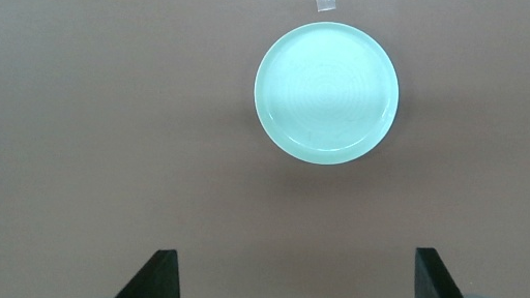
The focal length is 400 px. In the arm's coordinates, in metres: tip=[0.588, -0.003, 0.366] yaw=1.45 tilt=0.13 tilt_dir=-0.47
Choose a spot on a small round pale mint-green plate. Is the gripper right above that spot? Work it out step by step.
Small round pale mint-green plate: pixel (326, 88)
Spot straight below the gripper: (326, 95)
Gap right in the image ≈ 0.001 m
Gap up in the image ≈ 0.009 m
Image right, in the arm's axes = (cos(yaw), sin(yaw)) = (cos(1.45), sin(1.45)) = (0.121, 0.993)
Image up, in the arm's axes = (-sin(yaw), cos(yaw)) = (-0.993, 0.121)
Move = gap right × image right + gap up × image up = 0.001 × (0.121, 0.993) + 0.009 × (-0.993, 0.121) = (-0.009, 0.002) m
Goal = tip + move = (0.588, -0.003) + (-0.009, 0.002) = (0.579, -0.001) m
Distance to move = √((-0.009)² + 0.002²) = 0.009 m
Lined up (within 0.02 m)? 0.009 < 0.02, so yes
